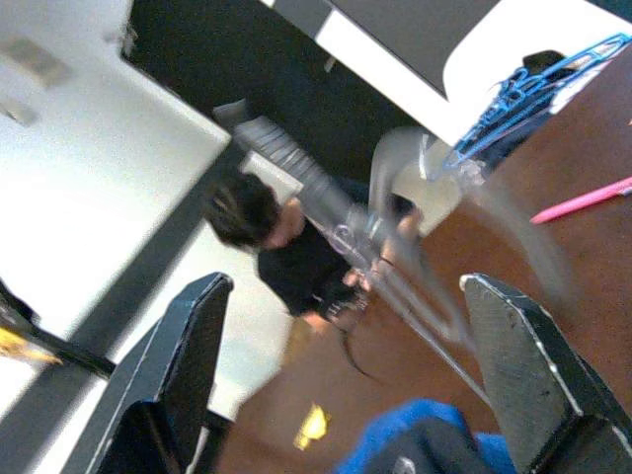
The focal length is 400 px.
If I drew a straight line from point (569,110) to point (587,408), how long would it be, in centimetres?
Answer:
50.8 centimetres
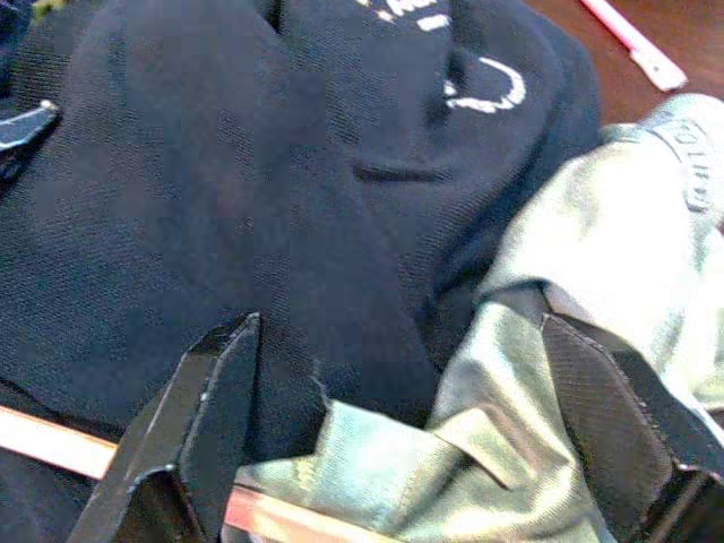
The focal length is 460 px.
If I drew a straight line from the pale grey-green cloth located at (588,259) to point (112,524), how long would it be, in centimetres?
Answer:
11.4 centimetres
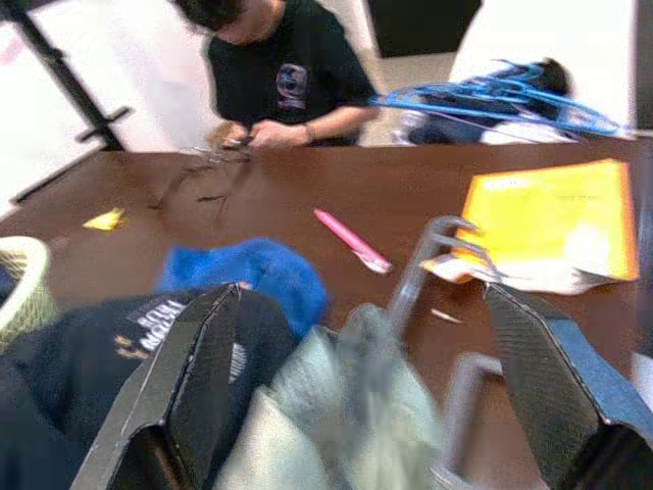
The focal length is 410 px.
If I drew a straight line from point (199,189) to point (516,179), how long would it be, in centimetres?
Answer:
44.6 centimetres
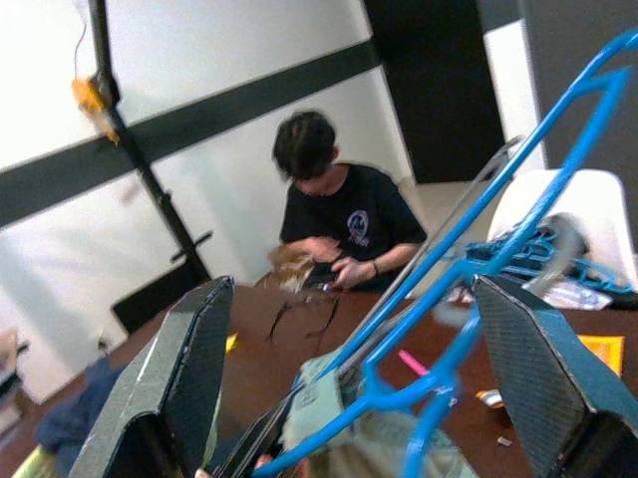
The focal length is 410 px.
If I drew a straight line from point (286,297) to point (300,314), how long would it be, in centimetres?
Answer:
13.4 centimetres
